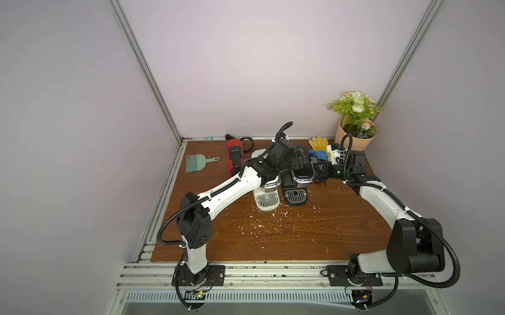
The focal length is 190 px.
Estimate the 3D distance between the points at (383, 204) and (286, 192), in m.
0.486
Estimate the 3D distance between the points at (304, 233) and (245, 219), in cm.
27.7
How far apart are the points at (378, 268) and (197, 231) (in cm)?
52.5
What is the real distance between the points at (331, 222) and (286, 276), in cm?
31.2
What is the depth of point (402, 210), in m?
0.481
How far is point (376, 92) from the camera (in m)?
1.008
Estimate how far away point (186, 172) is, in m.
1.078
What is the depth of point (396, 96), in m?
0.956
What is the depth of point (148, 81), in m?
0.930
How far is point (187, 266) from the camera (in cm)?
62.7
